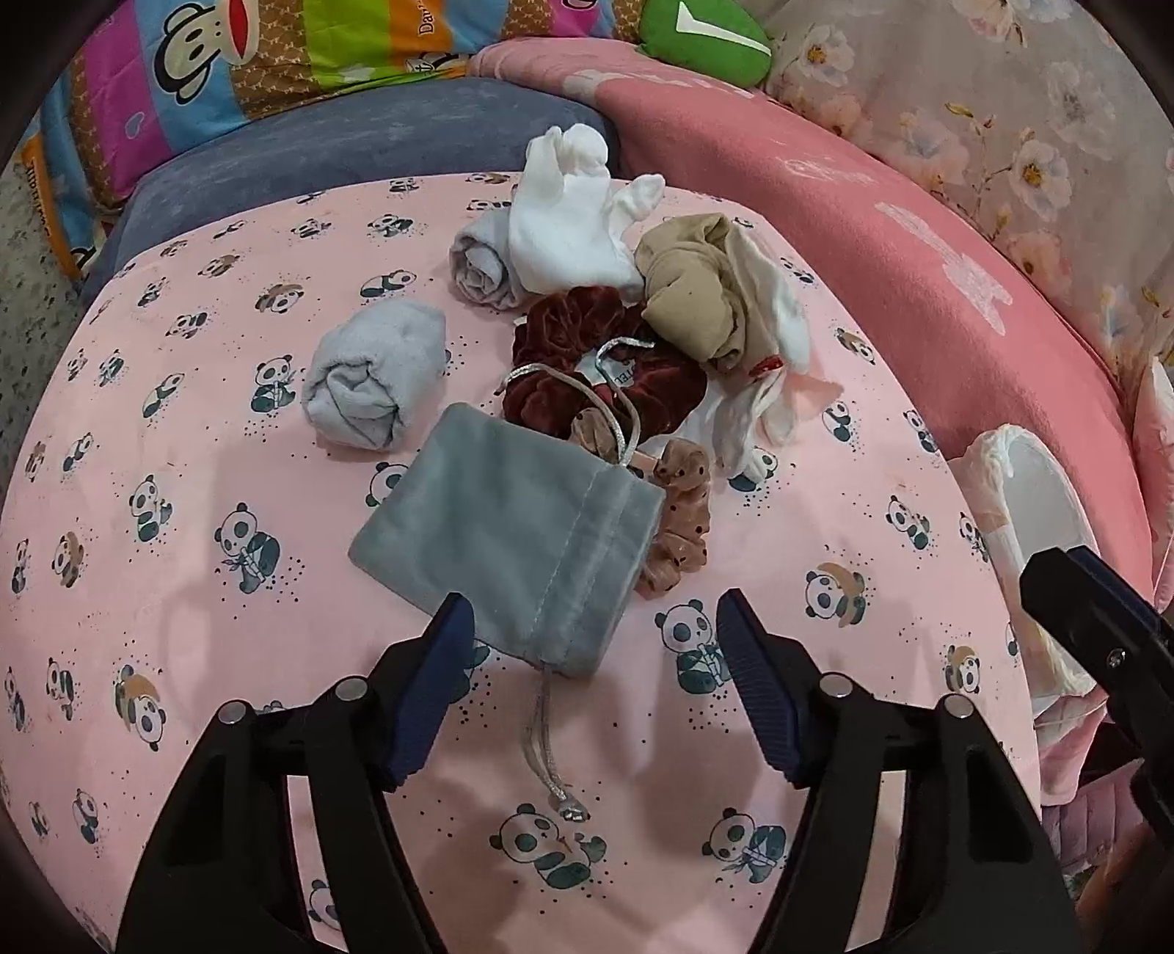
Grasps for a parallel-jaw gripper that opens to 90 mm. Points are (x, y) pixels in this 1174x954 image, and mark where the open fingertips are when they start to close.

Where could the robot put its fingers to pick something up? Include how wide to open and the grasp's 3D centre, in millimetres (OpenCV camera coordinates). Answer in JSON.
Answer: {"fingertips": [[285, 423], [478, 357]], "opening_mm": 86, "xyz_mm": [-87, -37, 164]}

